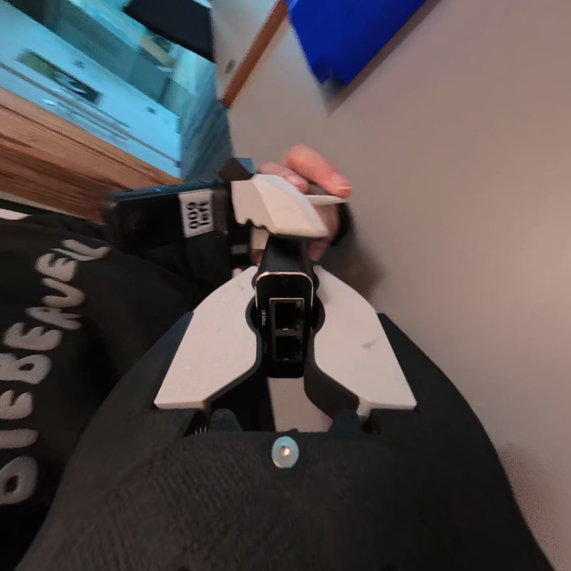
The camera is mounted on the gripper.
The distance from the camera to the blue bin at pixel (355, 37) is 25.7 cm.
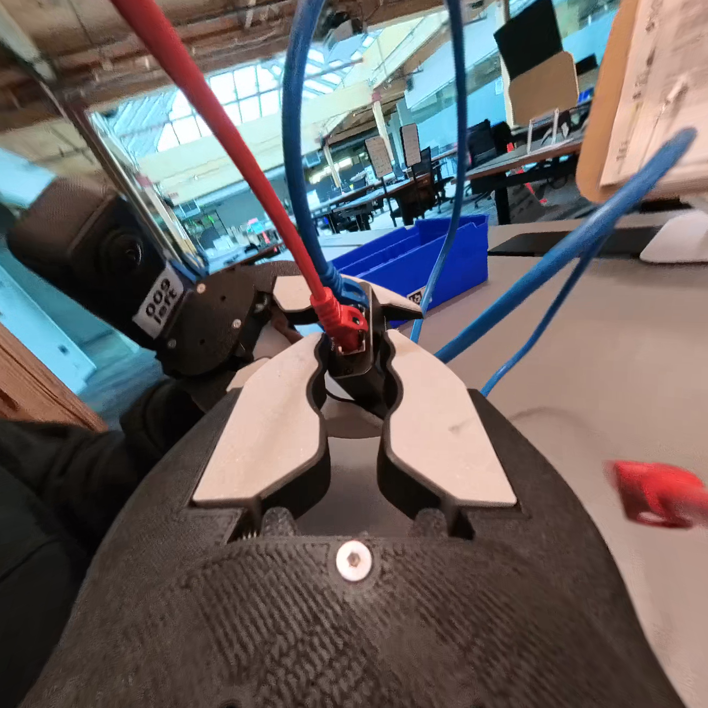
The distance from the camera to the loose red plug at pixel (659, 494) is 14.9 cm.
